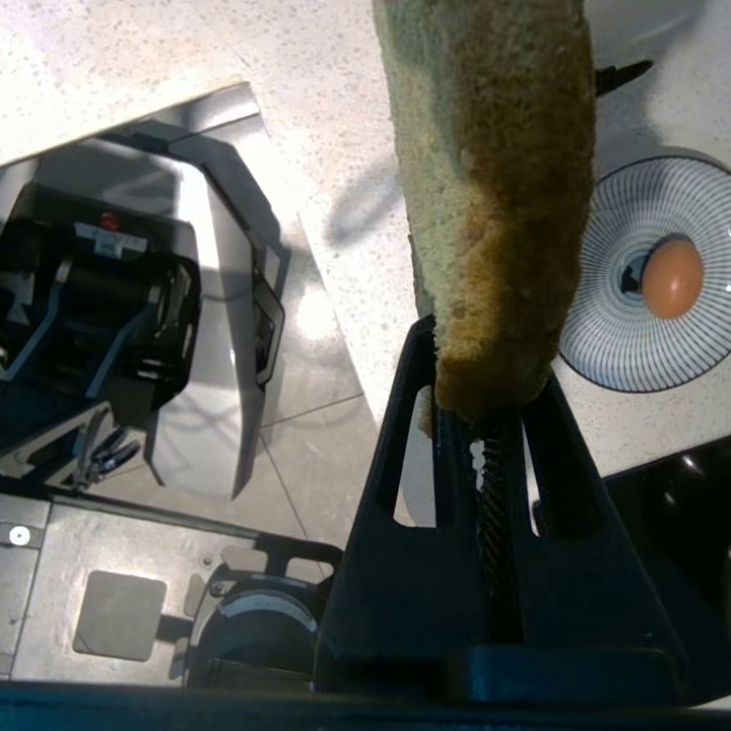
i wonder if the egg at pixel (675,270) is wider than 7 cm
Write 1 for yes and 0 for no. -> 0
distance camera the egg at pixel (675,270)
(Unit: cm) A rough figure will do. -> roughly 47 cm
